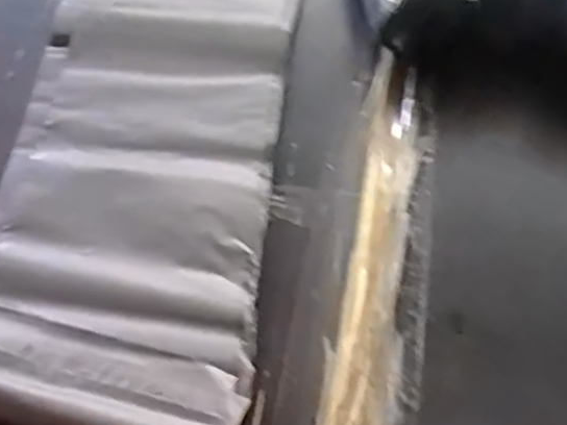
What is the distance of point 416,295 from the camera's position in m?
0.659

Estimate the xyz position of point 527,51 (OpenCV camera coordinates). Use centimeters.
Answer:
(23.9, -16.1, 81.3)

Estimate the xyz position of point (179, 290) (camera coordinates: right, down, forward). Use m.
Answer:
(-0.080, 0.059, 0.604)

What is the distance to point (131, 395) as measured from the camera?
20.45 inches

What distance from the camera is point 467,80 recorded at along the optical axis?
0.823 m

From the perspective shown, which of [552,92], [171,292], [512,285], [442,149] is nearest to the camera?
[171,292]

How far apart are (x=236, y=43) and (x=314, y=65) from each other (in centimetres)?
9.3

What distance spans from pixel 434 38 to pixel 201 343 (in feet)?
1.313

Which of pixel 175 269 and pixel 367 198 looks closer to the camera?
pixel 175 269

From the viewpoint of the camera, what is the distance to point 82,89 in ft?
2.391

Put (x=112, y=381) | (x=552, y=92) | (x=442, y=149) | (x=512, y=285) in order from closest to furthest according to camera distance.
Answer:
(x=112, y=381) < (x=512, y=285) < (x=442, y=149) < (x=552, y=92)

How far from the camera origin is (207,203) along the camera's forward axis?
0.645 metres

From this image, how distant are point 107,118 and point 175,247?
0.165 meters

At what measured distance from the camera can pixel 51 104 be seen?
714 millimetres

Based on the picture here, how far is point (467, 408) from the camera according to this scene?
1.986ft

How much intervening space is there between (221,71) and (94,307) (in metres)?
0.270

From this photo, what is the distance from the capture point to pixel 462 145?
2.591 ft

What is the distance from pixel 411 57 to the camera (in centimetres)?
80.7

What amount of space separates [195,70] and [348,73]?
0.165 meters

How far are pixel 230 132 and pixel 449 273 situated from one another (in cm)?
22.1

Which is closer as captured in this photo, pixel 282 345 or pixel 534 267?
pixel 282 345

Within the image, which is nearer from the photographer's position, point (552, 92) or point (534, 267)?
point (534, 267)

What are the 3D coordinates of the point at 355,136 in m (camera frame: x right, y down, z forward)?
(0.066, -0.071, 0.749)
